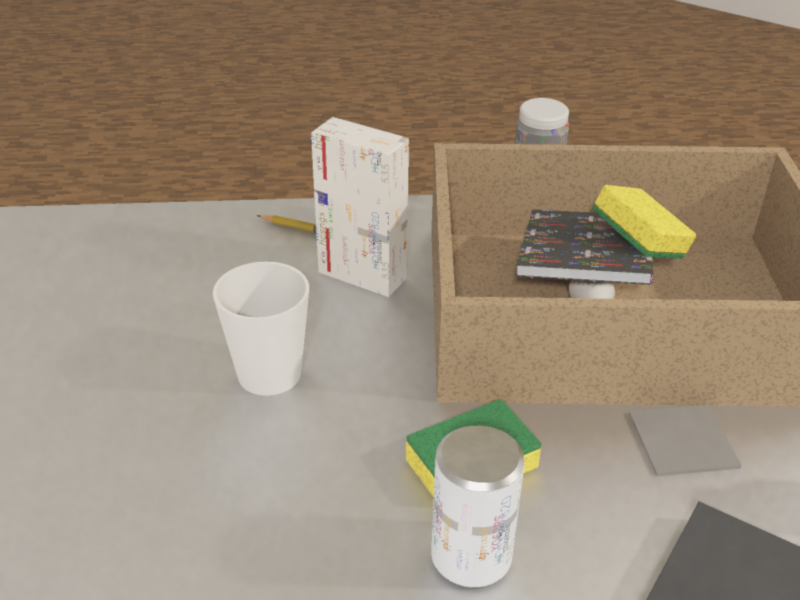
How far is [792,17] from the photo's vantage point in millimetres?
3935

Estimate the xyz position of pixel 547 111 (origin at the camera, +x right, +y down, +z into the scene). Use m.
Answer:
(0.172, -0.220, 1.116)

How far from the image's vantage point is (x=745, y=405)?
93.0 centimetres

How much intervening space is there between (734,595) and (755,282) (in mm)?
457

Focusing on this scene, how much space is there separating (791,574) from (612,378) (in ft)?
0.78

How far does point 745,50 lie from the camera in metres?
3.76

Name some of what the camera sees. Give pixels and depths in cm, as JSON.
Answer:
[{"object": "can", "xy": [476, 505], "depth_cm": 69.9}, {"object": "book", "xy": [580, 250], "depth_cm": 97.6}]

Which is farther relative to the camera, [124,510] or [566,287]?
[566,287]

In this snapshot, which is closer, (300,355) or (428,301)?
(300,355)

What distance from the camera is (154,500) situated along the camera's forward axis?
0.83m

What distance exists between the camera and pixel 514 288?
107.2 cm

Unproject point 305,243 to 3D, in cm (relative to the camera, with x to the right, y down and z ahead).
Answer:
(-11.3, -6.7, 114.4)

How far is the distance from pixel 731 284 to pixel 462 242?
1.019 feet

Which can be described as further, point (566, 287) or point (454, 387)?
point (566, 287)

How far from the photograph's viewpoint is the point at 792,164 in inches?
41.89

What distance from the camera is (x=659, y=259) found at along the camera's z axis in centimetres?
112.0

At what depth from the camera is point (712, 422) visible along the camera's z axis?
907mm

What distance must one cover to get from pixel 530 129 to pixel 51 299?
574mm
